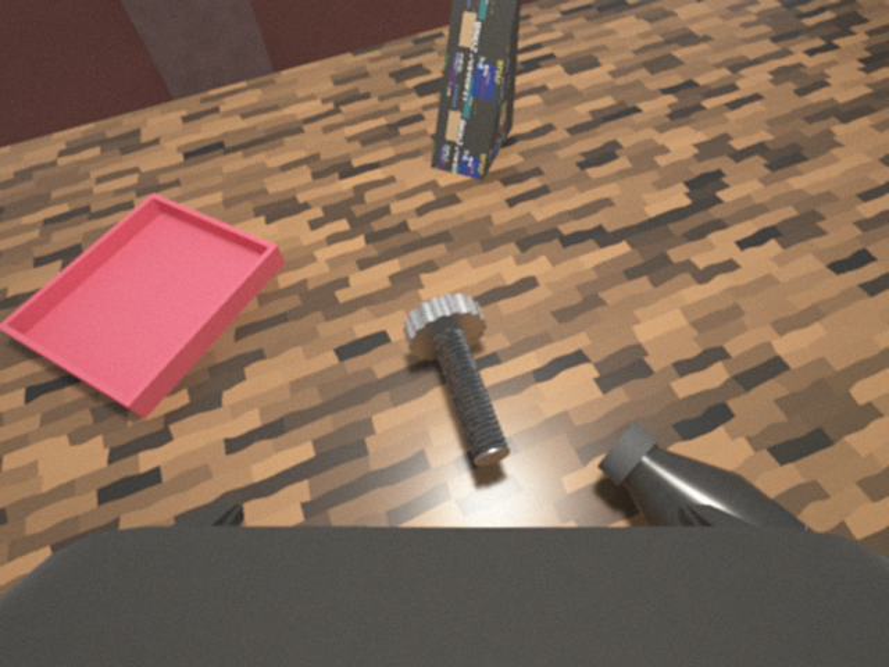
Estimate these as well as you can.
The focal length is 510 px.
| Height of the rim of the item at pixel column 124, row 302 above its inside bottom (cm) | 1.4 |
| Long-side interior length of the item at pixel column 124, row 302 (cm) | 12.9 |
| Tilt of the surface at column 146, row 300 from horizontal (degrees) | 0 |
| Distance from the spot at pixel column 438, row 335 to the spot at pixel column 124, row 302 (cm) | 22.6 |
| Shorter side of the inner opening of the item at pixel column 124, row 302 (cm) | 11.4 |
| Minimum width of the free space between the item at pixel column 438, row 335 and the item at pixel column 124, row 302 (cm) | 11.8 |
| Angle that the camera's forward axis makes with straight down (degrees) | 33 |
